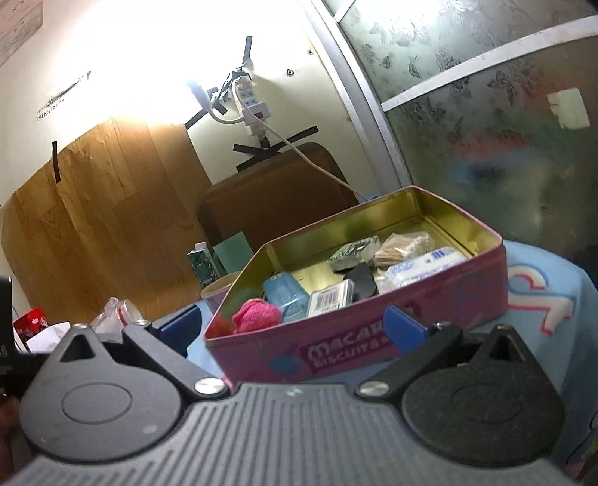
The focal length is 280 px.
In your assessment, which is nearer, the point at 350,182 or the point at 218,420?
the point at 218,420

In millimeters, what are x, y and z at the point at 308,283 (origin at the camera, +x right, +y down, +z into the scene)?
(27, 72, 448)

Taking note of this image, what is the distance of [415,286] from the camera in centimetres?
19.5

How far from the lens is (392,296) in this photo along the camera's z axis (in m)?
0.200

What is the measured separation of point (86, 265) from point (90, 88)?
519mm

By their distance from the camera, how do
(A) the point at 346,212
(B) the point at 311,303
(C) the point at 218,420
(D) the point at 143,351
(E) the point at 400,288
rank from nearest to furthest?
(C) the point at 218,420, (D) the point at 143,351, (E) the point at 400,288, (B) the point at 311,303, (A) the point at 346,212

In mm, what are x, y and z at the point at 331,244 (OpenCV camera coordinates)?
(75, 10, 520)

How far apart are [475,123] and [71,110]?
100.9 cm

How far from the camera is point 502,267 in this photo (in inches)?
7.09

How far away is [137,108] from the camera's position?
0.593 metres

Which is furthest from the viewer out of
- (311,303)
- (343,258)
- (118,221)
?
(118,221)

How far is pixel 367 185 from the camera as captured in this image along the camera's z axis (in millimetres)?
752

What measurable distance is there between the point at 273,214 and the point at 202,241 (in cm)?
19.6

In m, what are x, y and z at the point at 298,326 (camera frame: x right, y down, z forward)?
(0.006, 0.072, 0.219)

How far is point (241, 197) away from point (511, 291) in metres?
0.589

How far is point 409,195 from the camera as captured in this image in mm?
461

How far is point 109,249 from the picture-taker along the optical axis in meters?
0.639

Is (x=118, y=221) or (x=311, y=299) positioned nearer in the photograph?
(x=311, y=299)

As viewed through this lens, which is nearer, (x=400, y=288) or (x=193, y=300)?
(x=400, y=288)

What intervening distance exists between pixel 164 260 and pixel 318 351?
22.66 inches

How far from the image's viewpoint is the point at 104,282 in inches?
25.65

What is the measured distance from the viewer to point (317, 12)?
59.7 centimetres

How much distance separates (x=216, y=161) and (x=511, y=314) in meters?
0.672
